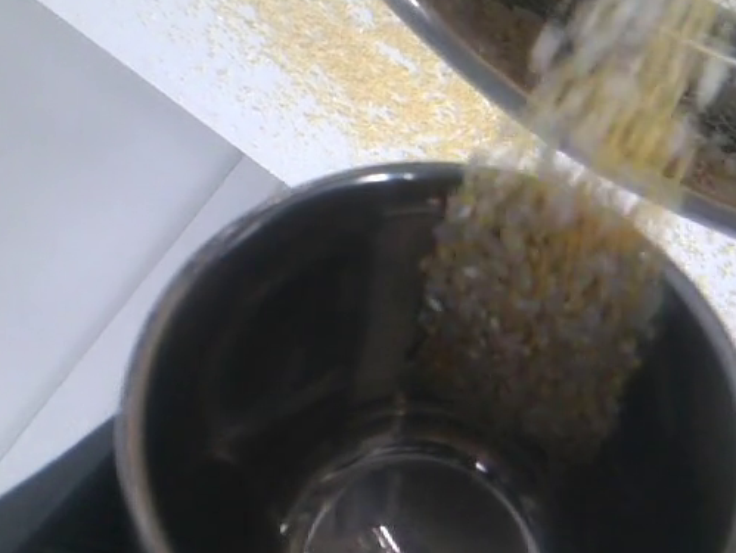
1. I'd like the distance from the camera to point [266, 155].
About 49 centimetres.
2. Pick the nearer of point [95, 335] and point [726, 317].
Point [726, 317].
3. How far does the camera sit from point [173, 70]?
About 44 centimetres.
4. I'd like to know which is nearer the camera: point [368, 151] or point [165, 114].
Point [368, 151].
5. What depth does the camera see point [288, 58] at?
About 34 centimetres.
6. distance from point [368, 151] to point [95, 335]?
About 60 centimetres.
